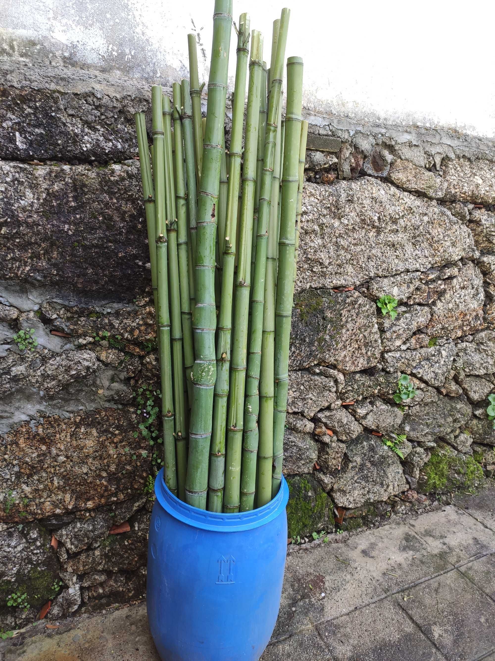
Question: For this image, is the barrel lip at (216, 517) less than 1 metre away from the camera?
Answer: no

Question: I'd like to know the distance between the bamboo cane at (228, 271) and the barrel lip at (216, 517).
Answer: 0.70 metres

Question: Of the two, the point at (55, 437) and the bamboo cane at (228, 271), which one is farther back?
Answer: the point at (55, 437)

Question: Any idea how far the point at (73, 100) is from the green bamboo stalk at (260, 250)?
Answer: 0.78 metres

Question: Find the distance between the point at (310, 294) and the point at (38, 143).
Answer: 1.12 metres

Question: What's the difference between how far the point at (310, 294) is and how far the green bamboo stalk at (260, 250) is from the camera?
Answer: 0.61 metres

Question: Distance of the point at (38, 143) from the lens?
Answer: 1.62 metres

